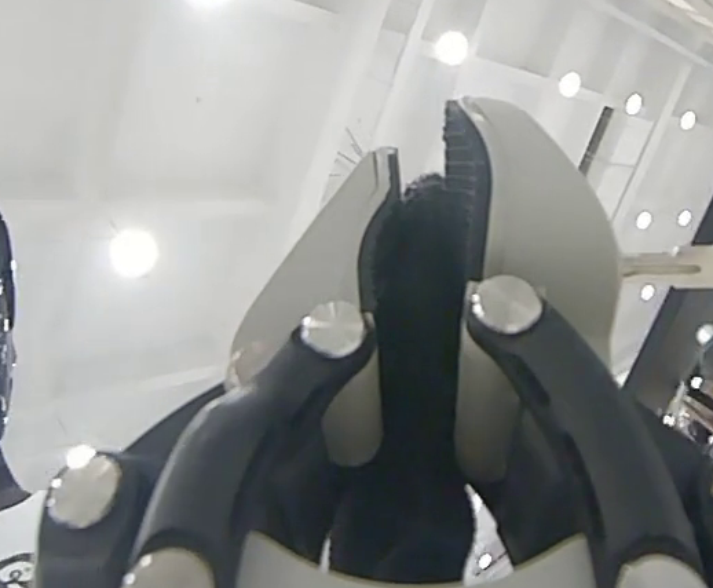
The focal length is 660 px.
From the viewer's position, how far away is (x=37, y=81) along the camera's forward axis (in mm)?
2910

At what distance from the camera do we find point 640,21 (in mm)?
4948

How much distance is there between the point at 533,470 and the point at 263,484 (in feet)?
0.108

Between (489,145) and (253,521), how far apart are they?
0.063m

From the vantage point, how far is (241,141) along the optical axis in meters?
3.597

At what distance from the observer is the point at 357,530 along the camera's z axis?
0.108 metres

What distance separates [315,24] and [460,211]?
363.7 cm

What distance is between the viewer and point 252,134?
3606 millimetres

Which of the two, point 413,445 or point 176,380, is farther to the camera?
point 176,380

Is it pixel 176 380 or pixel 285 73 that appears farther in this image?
pixel 176 380

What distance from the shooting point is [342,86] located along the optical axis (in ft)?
12.233

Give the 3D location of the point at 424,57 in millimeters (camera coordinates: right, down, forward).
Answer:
(370, -1427, 3896)

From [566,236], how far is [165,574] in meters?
0.067

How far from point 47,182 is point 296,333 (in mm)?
3431

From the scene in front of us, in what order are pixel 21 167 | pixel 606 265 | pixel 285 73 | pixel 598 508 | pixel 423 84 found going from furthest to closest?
1. pixel 423 84
2. pixel 285 73
3. pixel 21 167
4. pixel 606 265
5. pixel 598 508

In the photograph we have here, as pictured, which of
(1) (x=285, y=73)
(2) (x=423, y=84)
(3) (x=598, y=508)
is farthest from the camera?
(2) (x=423, y=84)

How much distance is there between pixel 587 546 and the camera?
0.070 m

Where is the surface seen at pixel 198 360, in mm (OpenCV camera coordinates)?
(-948, 380, 4199)

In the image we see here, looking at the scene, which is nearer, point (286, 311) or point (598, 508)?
point (598, 508)

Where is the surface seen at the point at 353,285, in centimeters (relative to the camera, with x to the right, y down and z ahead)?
(-0.1, -0.1, 10.2)

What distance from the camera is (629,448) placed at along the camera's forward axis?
7.3cm

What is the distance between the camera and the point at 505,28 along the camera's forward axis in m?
4.184

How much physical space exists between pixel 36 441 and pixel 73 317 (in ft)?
2.393
